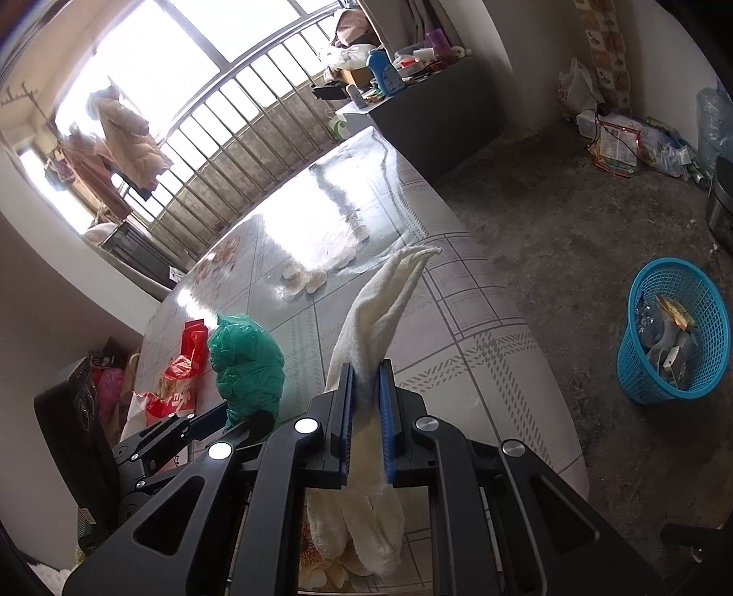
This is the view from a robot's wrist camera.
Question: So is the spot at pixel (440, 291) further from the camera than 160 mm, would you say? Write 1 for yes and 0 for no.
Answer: 1

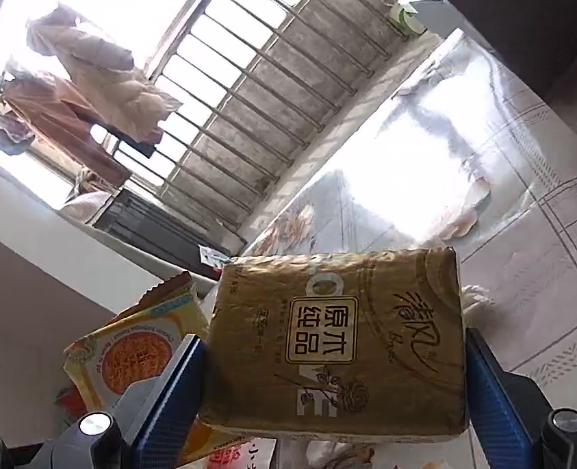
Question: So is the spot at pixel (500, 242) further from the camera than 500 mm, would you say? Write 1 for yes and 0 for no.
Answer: 0

